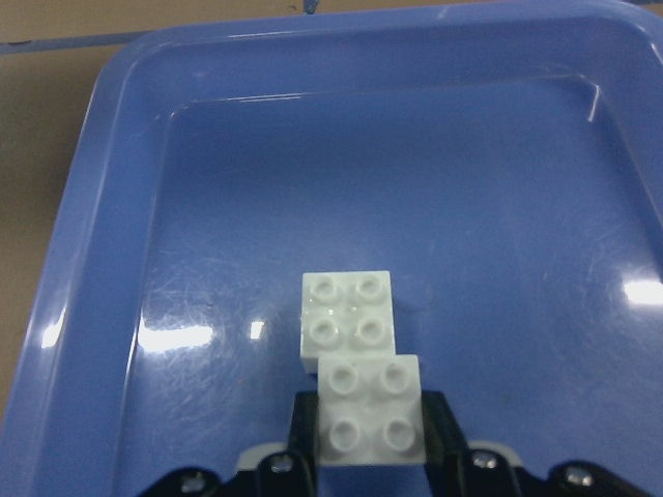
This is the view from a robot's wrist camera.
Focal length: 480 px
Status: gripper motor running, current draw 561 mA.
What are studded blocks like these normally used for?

Building toy models

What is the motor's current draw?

561 mA

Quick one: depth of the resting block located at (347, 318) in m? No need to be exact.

0.16 metres

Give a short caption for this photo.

Gripper holding a white block over a blue tray

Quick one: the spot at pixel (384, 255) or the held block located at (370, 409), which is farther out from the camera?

The spot at pixel (384, 255)

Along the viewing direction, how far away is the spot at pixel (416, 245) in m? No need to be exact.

0.20 metres

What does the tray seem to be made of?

Plastic

